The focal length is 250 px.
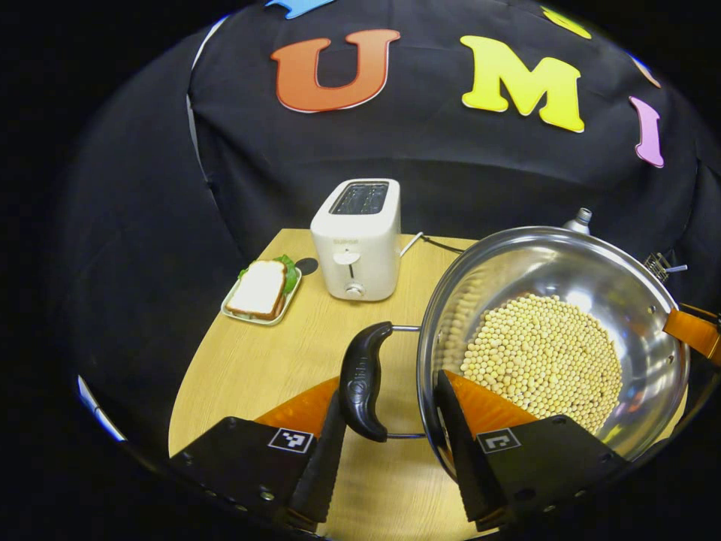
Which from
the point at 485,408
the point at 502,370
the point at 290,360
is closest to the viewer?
the point at 485,408

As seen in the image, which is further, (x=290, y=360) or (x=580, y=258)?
(x=290, y=360)

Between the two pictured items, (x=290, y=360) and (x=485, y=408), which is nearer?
(x=485, y=408)

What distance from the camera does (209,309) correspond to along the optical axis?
67.3 centimetres

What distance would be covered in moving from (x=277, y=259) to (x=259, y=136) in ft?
1.247

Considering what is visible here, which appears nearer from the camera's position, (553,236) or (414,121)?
(553,236)

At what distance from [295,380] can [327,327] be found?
11.2 centimetres

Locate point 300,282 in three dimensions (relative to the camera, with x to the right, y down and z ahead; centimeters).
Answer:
(-11.8, 2.5, 46.3)

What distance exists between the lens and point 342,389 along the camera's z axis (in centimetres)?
11.2

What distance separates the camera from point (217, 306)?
0.700m

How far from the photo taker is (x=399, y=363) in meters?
0.316

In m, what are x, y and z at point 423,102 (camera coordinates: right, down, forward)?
(0.120, -0.442, 0.412)

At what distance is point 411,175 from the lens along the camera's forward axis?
549 millimetres

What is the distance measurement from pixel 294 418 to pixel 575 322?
246mm

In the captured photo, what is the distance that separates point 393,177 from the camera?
22.11 inches

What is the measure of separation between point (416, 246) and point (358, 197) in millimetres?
199

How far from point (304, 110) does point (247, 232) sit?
0.459m

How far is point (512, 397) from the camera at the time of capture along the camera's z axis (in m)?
0.126

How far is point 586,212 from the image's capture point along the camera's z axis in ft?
0.875

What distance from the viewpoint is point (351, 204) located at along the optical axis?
0.379 meters

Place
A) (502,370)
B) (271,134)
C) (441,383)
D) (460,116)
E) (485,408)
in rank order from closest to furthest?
(485,408) → (441,383) → (502,370) → (460,116) → (271,134)

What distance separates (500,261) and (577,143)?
0.598 m

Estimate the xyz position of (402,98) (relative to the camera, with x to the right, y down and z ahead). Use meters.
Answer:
(0.071, -0.447, 0.411)
